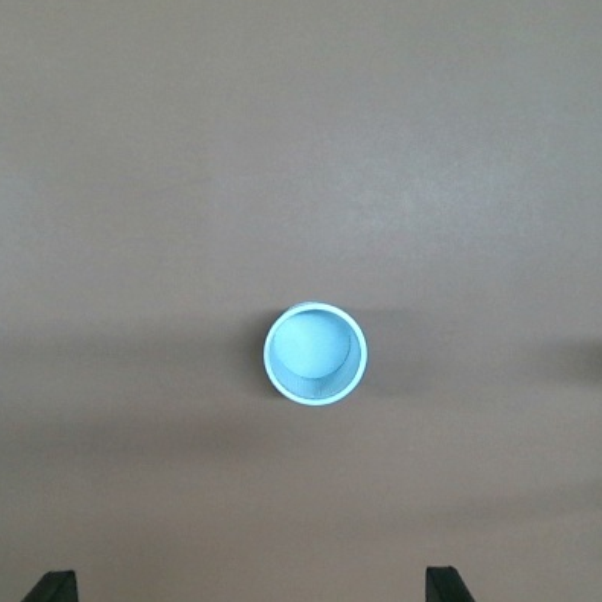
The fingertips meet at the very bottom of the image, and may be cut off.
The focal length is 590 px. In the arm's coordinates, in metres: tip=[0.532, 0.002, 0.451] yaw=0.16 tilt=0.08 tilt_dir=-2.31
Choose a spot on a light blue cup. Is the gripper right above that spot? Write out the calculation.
Light blue cup: at (316, 352)
Where the gripper would land: (303, 350)
Error right in the image: about 0.013 m
Error up in the image: about -0.002 m
Image right, in the arm's axes = (cos(yaw), sin(yaw)) = (cos(0.16), sin(0.16)) = (0.987, 0.159)
Image up, in the arm's axes = (-sin(yaw), cos(yaw)) = (-0.159, 0.987)
Move = error right * image right + error up * image up = 0.013 * (0.987, 0.159) + (-0.002) * (-0.159, 0.987) = (0.013, 0.000) m
Goal = tip + move = (0.532, 0.002) + (0.013, 0.000) = (0.545, 0.002) m
Length of the move = sqrt(0.013^2 + 0.000^2) = 0.013 m
Lined up (within 0.02 m)? 0.013 < 0.02, so yes
